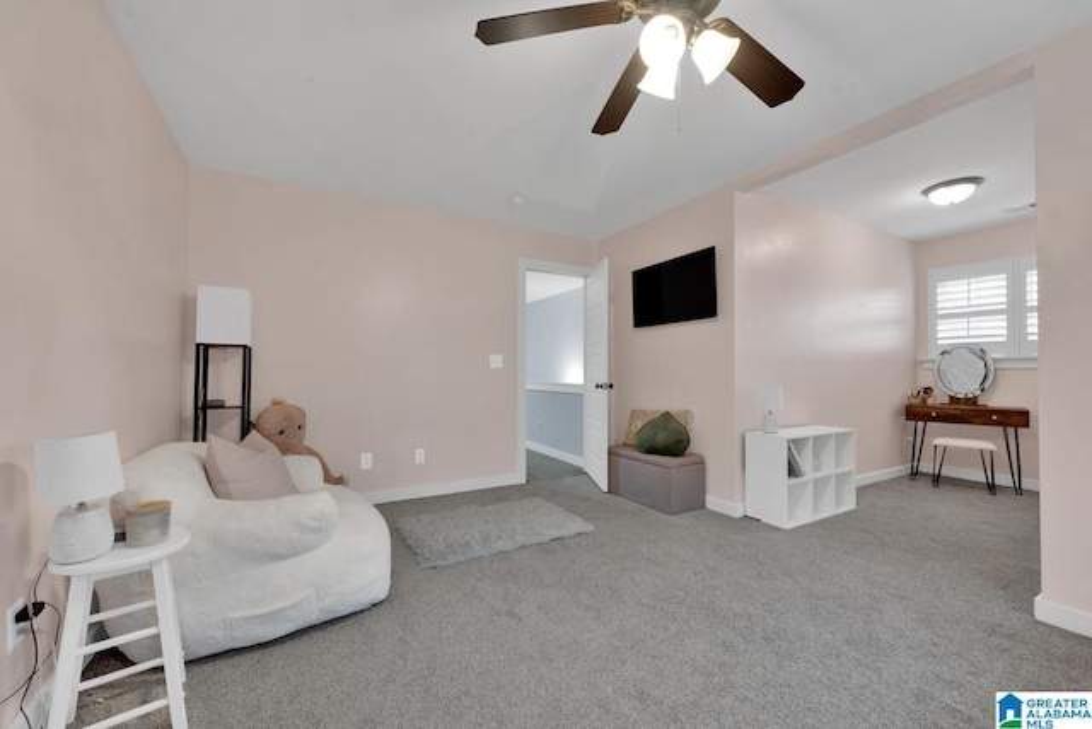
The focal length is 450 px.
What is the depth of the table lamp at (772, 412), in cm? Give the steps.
Endpoints: (771, 386), (773, 433)
Actual span ≈ 34.3 cm
Apparent span = √((773 - 771)² + (433 - 386)²) = 47 px
Depth = focal length × actual span / apparent span = 450 × 34.3 / 47 = 328.4 cm
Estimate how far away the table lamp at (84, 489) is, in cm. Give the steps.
Endpoints: (78, 436), (78, 563)
Actual span ≈ 33.0 cm
Apparent span = 563 - 436 = 127 px
Depth = focal length × actual span / apparent span = 450 × 33.0 / 127 = 116.9 cm
